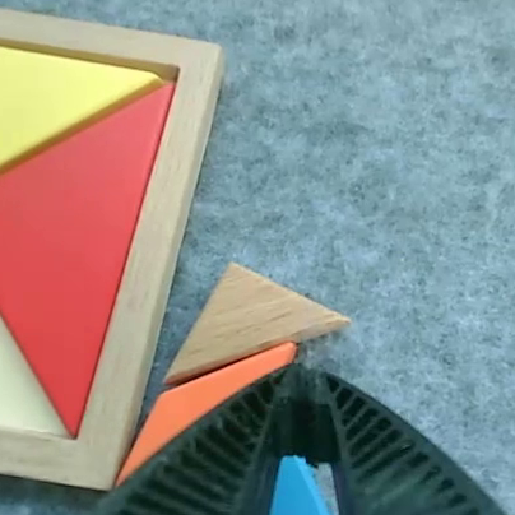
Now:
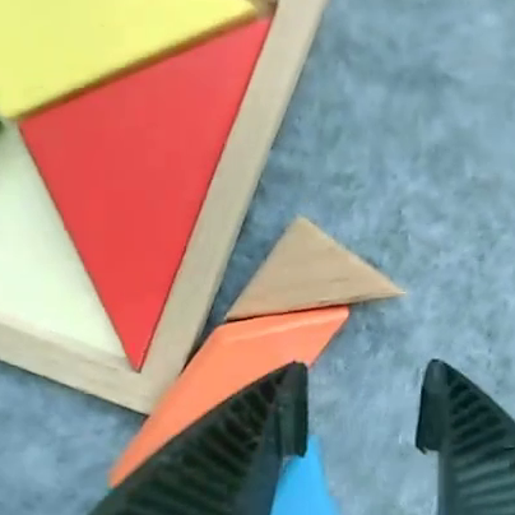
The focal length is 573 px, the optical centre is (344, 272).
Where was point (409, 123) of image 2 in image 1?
[331, 167]
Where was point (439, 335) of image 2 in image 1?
[392, 366]
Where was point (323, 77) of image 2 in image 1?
[246, 137]
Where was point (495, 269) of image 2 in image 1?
[437, 291]
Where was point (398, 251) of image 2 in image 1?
[336, 284]
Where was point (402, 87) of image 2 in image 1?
[319, 138]
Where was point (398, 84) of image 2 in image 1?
[316, 137]
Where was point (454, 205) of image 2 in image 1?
[385, 235]
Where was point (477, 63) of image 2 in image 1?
[384, 114]
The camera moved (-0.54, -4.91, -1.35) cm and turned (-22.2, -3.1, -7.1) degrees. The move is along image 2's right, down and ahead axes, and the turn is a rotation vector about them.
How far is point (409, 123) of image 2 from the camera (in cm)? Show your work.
Match in image 1: (331, 167)
Lens distortion: small
Without the rotation = (331, 167) rotated by (22.2, 3.1, 7.1) degrees = (394, -93)
Disparity in y = -93 - 123 = -216 px
Pixels from centre = -93 - 272 = -365 px
Depth = (focal length * move down - pixels from centre * move ahead) / disparity = (573 * (-4.91) - (-365) * (-1.35)) / (-216) = (-2813.43 - 492.75) / (-216) = -3306.18 / (-216) = 15.3 cm
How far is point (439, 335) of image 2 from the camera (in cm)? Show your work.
Match in image 1: (392, 366)
Lens distortion: small
Without the rotation = (392, 366) rotated by (22.2, 3.1, 7.1) degrees = (426, 149)
Disparity in y = 149 - 335 = -186 px
Pixels from centre = 149 - 272 = -123 px
Depth = (focal length * move down - pixels from centre * move ahead) / disparity = (573 * (-4.91) - (-123) * (-1.35)) / (-186) = (-2813.43 - 166.05) / (-186) = -2979.48 / (-186) = 16.0 cm
